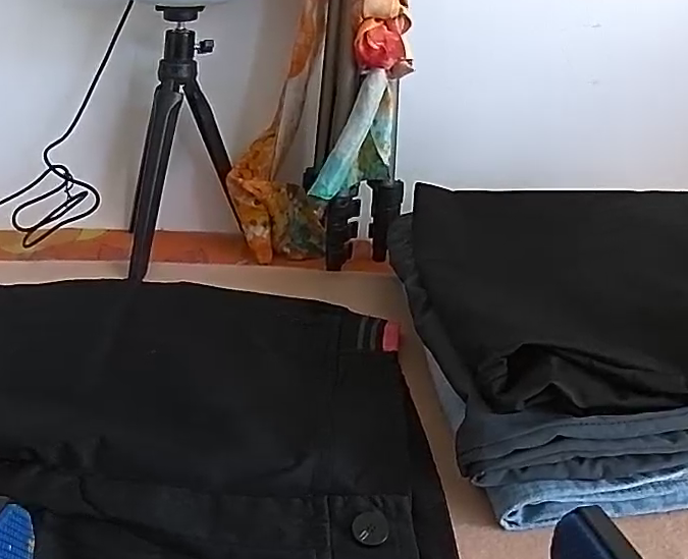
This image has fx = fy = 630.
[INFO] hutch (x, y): No hutch in view.
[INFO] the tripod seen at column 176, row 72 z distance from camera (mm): 471
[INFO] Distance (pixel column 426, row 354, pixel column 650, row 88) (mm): 365
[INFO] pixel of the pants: column 180, row 500
